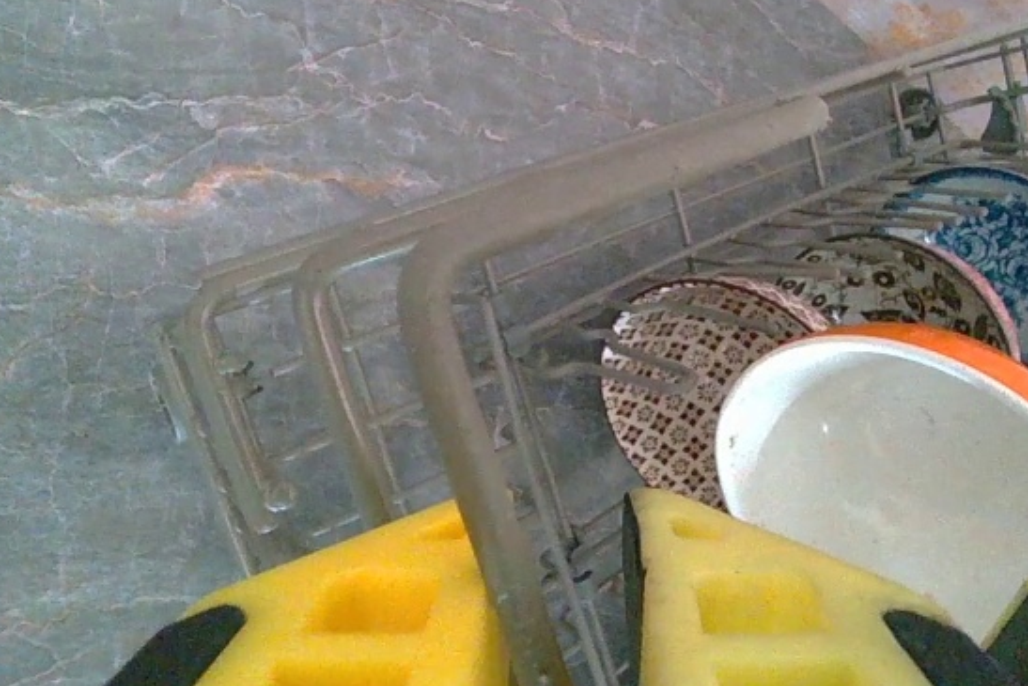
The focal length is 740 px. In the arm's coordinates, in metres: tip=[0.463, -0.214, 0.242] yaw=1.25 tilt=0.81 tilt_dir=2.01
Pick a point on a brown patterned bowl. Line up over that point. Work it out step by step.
Brown patterned bowl: pixel (683, 427)
Spot straight below the gripper: (218, 393)
Gap right in the picture ≈ 0.178 m
Gap up in the picture ≈ -0.023 m
Picture right, in the arm's axes = (cos(yaw), sin(yaw)) = (cos(1.25), sin(1.25)) = (0.315, 0.949)
Picture up, in the arm's axes = (-sin(yaw), cos(yaw)) = (-0.949, 0.315)
Move = gap right * picture right + gap up * picture up = 0.178 * (0.315, 0.949) + (-0.023) * (-0.949, 0.315) = (0.078, 0.162) m
Goal = tip + move = (0.463, -0.214) + (0.078, 0.162) = (0.541, -0.052) m
Length of the move = sqrt(0.078^2 + 0.162^2) = 0.180 m
Lined up to begin with (within 0.02 m)? 0.180 >= 0.02, so no
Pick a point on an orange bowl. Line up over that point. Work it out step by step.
Orange bowl: pixel (934, 465)
Spot straight below the gripper: (218, 393)
Gap right in the picture ≈ 0.173 m
Gap up in the picture ≈ -0.022 m
Picture right, in the arm's axes = (cos(yaw), sin(yaw)) = (cos(1.25), sin(1.25)) = (0.315, 0.949)
Picture up, in the arm's axes = (-sin(yaw), cos(yaw)) = (-0.949, 0.315)
Move = gap right * picture right + gap up * picture up = 0.173 * (0.315, 0.949) + (-0.022) * (-0.949, 0.315) = (0.075, 0.157) m
Goal = tip + move = (0.463, -0.214) + (0.075, 0.157) = (0.538, -0.057) m
Length of the move = sqrt(0.075^2 + 0.157^2) = 0.174 m
Lined up to begin with (within 0.02 m)? 0.174 >= 0.02, so no
